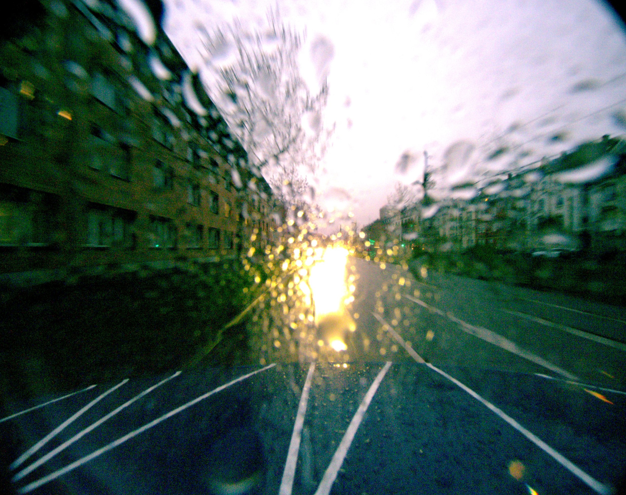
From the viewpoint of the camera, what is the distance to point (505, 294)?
756cm

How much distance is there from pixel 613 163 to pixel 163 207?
175 ft

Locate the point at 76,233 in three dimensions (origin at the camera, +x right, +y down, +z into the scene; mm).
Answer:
(-9584, -548, 9113)

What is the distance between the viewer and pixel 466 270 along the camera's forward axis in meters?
13.8

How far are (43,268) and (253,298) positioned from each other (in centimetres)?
787

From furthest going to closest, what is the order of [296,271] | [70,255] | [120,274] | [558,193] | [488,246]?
[488,246], [558,193], [296,271], [120,274], [70,255]

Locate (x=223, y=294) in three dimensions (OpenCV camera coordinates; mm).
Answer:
(-2935, 1529, 7317)

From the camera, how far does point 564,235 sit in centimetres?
3586

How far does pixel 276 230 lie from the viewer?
5896cm

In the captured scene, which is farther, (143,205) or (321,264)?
(321,264)

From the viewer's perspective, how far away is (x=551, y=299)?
6.75 meters

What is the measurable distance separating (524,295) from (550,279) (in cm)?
407

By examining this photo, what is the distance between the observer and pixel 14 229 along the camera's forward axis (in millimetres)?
7735

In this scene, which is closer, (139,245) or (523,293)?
(523,293)

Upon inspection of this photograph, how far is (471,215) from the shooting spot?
5754cm

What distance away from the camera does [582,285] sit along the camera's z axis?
8336mm

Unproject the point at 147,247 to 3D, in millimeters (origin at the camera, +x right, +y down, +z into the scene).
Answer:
(-9578, 29, 12961)

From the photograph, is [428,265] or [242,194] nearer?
[242,194]

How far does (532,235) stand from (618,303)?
1909 inches

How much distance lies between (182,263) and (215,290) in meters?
10.5

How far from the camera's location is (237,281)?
9.46m

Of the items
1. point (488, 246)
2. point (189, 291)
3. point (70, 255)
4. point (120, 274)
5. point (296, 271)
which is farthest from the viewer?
point (488, 246)

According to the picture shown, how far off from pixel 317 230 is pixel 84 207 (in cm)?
2832
